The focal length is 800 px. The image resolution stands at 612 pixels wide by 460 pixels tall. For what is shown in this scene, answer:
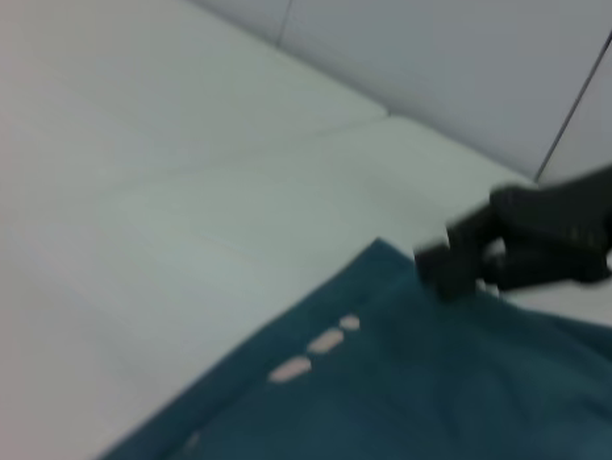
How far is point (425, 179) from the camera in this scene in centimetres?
83.3

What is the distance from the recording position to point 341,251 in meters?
0.641

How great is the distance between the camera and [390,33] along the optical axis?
990mm

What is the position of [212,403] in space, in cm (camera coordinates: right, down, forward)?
(-5.0, 9.3, 43.0)

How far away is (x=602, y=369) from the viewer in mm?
565

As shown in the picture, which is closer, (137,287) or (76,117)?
(137,287)

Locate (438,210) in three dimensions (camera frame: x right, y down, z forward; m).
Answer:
(0.126, -0.019, 0.775)

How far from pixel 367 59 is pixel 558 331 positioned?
516 millimetres

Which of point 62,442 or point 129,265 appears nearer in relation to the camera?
point 62,442

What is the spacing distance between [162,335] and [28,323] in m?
0.077

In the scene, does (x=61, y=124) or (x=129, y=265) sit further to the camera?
(x=61, y=124)

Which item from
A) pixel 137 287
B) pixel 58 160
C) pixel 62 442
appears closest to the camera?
pixel 62 442

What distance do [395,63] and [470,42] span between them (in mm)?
98

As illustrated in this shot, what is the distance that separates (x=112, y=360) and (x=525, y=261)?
0.848ft

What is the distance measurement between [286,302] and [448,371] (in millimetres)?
116

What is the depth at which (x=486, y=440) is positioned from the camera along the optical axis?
1.529ft

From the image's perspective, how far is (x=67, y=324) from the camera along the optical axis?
0.455 m

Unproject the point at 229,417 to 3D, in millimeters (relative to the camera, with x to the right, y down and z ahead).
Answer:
(-40, 98, 421)

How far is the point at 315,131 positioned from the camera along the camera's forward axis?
85.3 cm

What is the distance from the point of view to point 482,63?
0.939 meters

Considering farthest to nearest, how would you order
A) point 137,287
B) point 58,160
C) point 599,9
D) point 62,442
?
point 599,9, point 58,160, point 137,287, point 62,442

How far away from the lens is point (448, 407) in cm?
48.0

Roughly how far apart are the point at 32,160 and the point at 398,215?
0.323m
